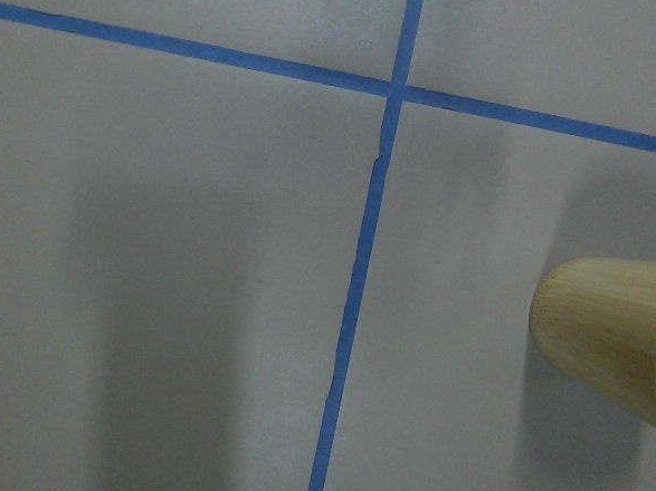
Q: Would you say the spot at pixel column 30, row 259 lies more than 15 centimetres from where the camera is?
A: Yep
Q: Estimate the camera's range to the spot at pixel column 605, row 355.
A: 25.3 centimetres
Q: Please tell me the depth of the spot at pixel column 621, row 240 as seen from the camera.
A: 34.6 centimetres
Q: please estimate depth for the spot at pixel column 67, row 405
A: 33.9 centimetres
Q: What's the distance to the spot at pixel column 363, row 89 from the camera position?
A: 33.6 centimetres
Q: the depth at the spot at pixel column 126, row 228?
A: 33.5 centimetres
Q: In the actual world, the spot at pixel column 67, row 405 is how far from the spot at pixel column 605, row 355?
A: 32.4 centimetres
Q: What's the 3D distance the spot at pixel column 30, row 259 to the spot at pixel column 621, row 240?
A: 38.9 centimetres
